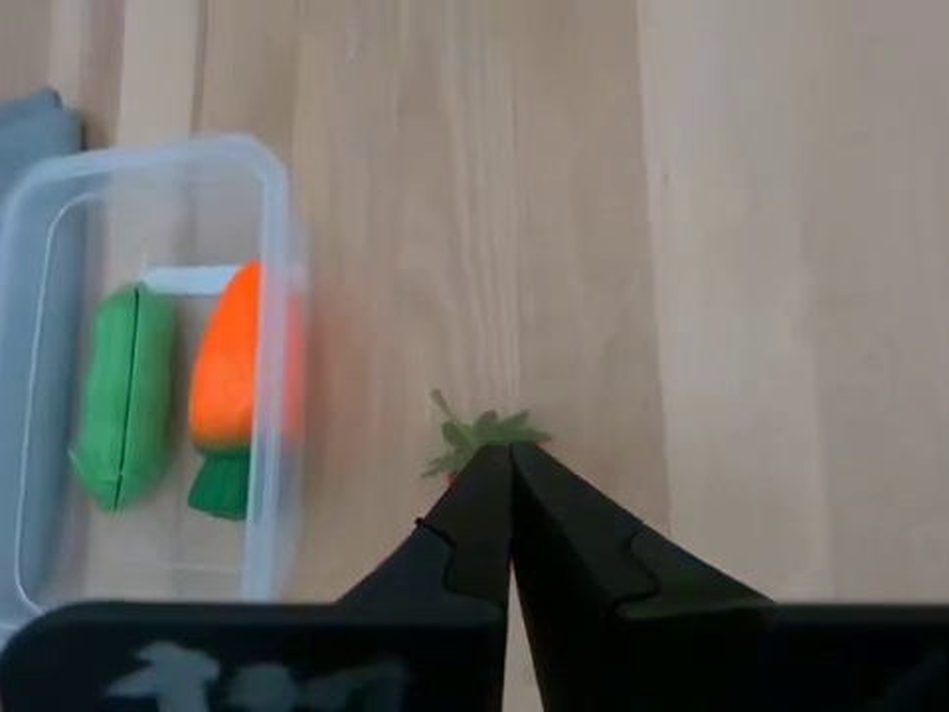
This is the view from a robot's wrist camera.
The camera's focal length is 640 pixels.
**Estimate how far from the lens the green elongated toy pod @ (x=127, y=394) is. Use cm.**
24.3 centimetres

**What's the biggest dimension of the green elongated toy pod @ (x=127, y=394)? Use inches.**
3.5 inches

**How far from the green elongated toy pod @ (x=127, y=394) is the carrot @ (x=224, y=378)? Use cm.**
5.2 centimetres

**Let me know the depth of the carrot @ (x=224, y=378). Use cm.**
21.8 centimetres

